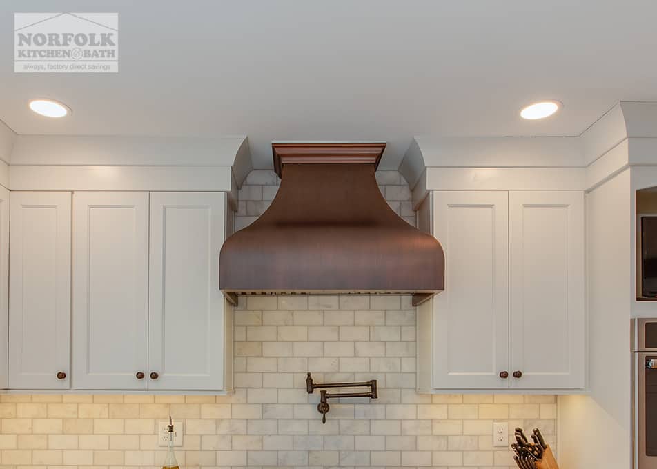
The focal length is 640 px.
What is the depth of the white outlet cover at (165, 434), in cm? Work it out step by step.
Edges: (166, 420), (166, 446)
Real span ~ 11.8 cm
Span in pixels = 446 - 420 = 26 px
Distance from the camera = focal length * real span / span in pixels = 640 * 11.8 / 26 = 290.5 cm
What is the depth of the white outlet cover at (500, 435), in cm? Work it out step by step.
Edges: (500, 422), (500, 446)
Real span ~ 11.3 cm
Span in pixels = 446 - 422 = 24 px
Distance from the camera = focal length * real span / span in pixels = 640 * 11.3 / 24 = 301.3 cm
